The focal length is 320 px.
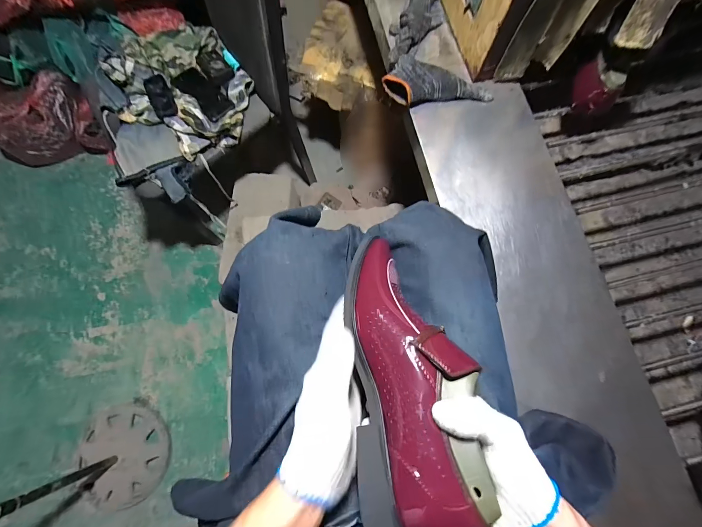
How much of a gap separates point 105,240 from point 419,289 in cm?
136.3

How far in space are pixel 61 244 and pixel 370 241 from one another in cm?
142.7

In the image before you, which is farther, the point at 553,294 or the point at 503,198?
the point at 503,198

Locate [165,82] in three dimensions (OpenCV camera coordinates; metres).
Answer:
(-0.470, -0.459, 0.806)

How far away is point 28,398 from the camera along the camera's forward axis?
1.094m

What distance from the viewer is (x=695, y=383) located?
23.45 inches

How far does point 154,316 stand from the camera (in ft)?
3.801

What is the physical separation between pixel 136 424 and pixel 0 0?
57.40 inches

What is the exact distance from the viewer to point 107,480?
99.8 centimetres

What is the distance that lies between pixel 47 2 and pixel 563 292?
1.752 m

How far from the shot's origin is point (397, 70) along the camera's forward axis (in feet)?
1.808

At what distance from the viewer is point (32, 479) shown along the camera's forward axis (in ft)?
3.288

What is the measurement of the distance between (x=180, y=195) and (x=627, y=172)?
103.0 cm

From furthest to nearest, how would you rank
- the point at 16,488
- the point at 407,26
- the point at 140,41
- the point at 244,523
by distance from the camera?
the point at 16,488
the point at 140,41
the point at 407,26
the point at 244,523

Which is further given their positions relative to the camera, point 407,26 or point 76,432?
point 76,432

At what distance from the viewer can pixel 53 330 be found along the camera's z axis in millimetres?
1148

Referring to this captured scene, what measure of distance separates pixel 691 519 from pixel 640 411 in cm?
14.3

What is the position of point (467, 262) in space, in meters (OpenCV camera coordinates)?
(0.135, -0.001, 0.371)

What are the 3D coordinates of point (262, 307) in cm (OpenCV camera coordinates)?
(-10.1, 4.9, 36.2)

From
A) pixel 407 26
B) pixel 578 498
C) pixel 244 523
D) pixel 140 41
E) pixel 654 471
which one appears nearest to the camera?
pixel 244 523

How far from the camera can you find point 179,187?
2.662 feet

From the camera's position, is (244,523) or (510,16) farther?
(510,16)

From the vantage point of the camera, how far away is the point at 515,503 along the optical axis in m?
0.260
